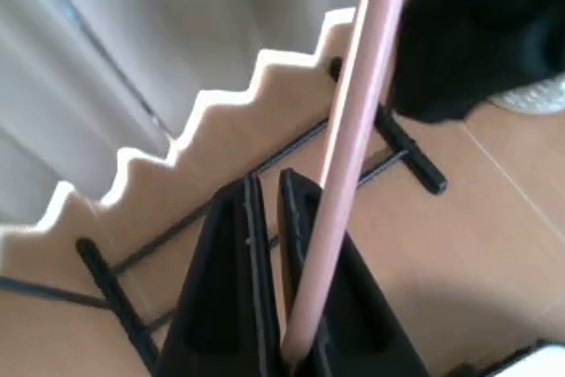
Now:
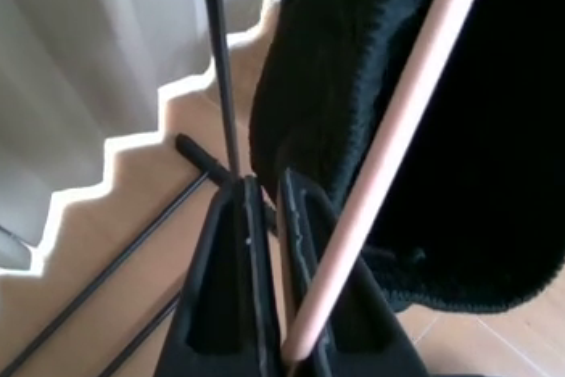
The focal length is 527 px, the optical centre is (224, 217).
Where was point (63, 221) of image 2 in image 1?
[203, 121]
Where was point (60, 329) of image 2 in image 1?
[188, 223]
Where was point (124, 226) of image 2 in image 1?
[263, 137]
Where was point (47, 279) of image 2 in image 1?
[180, 173]
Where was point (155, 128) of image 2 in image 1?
[311, 50]
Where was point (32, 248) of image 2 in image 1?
[172, 140]
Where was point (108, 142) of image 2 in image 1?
[263, 53]
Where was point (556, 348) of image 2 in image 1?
out of view
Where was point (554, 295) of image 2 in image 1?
out of view
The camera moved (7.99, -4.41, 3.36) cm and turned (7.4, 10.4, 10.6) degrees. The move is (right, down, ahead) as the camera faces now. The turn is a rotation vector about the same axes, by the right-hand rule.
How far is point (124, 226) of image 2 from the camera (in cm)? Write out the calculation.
Match in image 1: (263, 137)
Lens distortion: small
Without the rotation = (263, 137) rotated by (-7.4, -10.4, -10.6) degrees = (159, 208)
Shift in x = 159 - 124 = 35 px
Pixels from centre = 159 - 224 = -65 px
Depth = (focal length · move right - pixels from centre · move ahead) / shift = (527 · 7.99 - (-65) · 3.36) / 35 = (4210.73 - (-218.4)) / 35 = 4429.13 / 35 = 126.5 cm
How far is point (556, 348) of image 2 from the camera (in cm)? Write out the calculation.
Match in image 1: out of view, so can't triangulate
Estimated depth ≈ 111.3 cm
